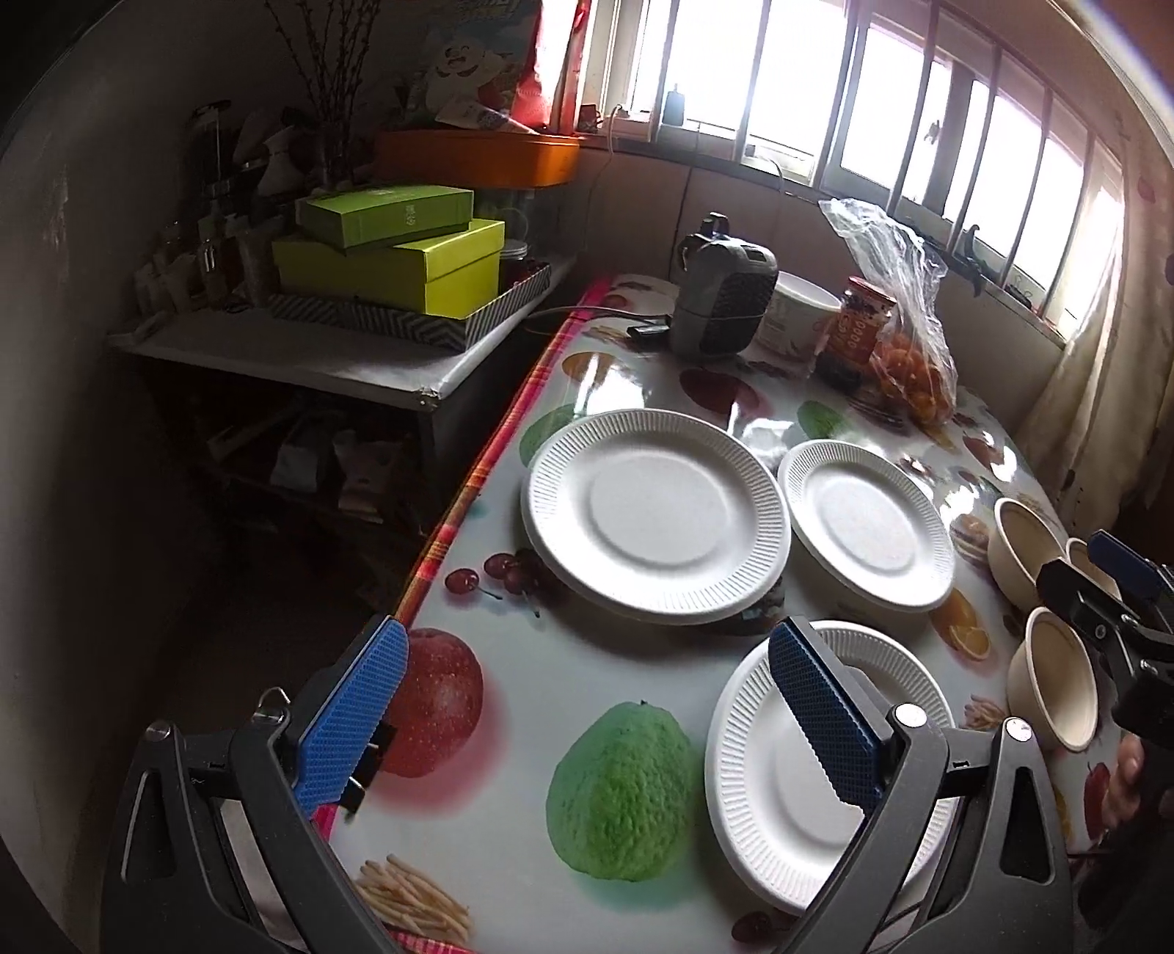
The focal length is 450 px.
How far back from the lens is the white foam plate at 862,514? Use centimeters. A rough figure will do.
32 cm.
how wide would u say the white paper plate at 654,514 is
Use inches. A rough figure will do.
7 in.
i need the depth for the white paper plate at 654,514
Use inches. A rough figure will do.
12 in.
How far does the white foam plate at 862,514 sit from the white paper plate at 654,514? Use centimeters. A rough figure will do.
18 cm.
